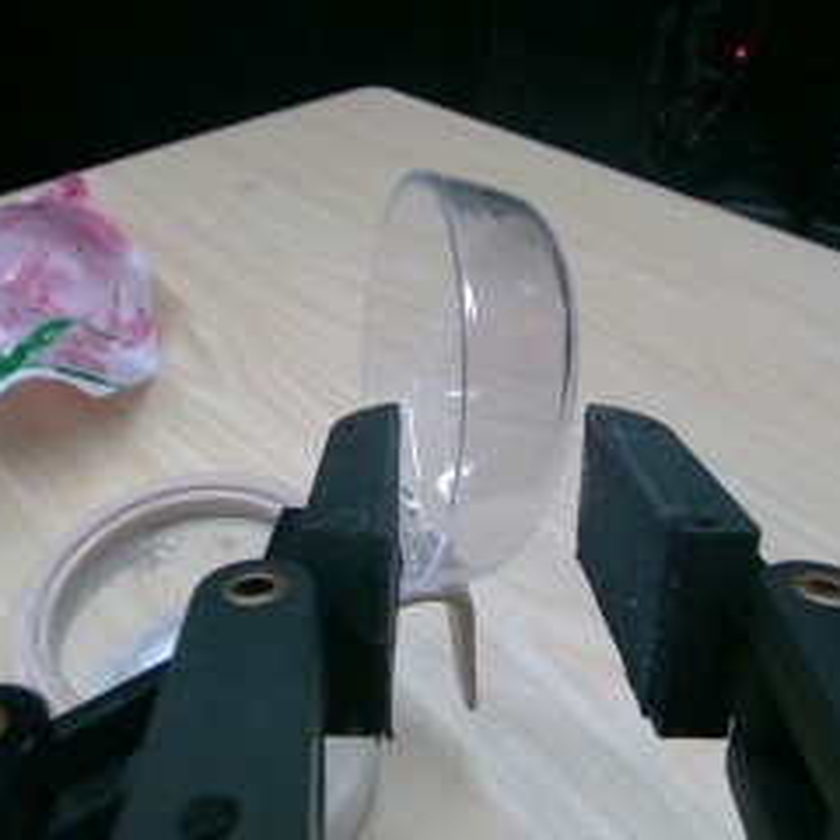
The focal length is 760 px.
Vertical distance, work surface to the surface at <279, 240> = 0 cm
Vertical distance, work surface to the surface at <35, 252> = 5 cm
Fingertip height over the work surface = 16 cm
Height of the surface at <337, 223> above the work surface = 0 cm
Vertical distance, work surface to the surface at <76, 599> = 8 cm
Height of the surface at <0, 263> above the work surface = 5 cm
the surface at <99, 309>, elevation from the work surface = 4 cm
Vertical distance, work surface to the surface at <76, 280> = 4 cm
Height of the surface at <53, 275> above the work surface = 4 cm
